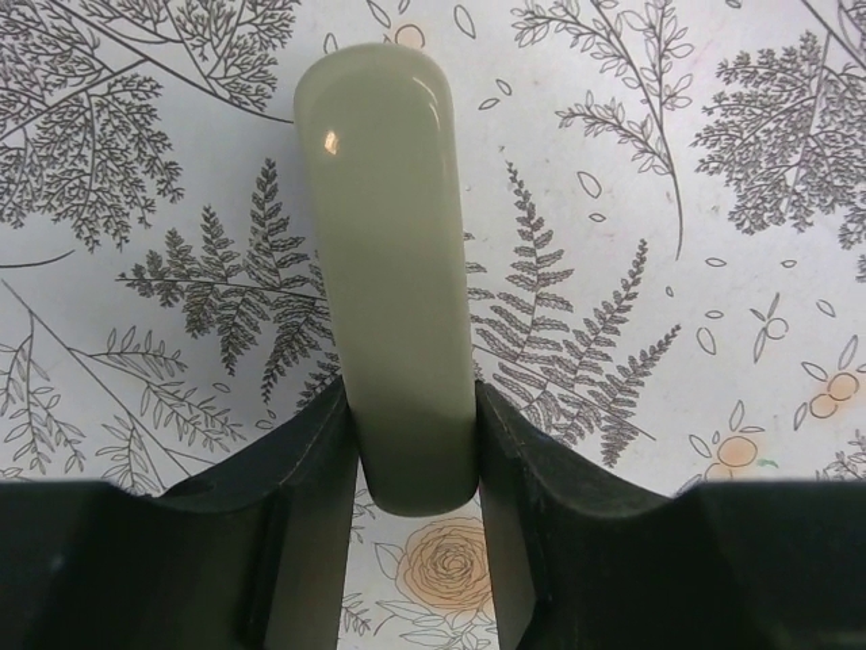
Input: Please estimate how far the stapler at <393, 244> lies from the flowered table at <650, 203>.
A: 0.119m
B: 0.081m
C: 0.176m
Output: B
Input: how wide the stapler at <393, 244> is?
A: 0.028m
B: 0.015m
C: 0.053m
D: 0.100m
Output: A
Input: The stapler at <393, 244>: how long?
A: 0.205m
B: 0.102m
C: 0.835m
D: 0.414m
Output: B
Input: Estimate the distance from the camera to the stapler at <393, 244>.
A: 0.102m
B: 0.238m
C: 0.066m
D: 0.156m
Output: A
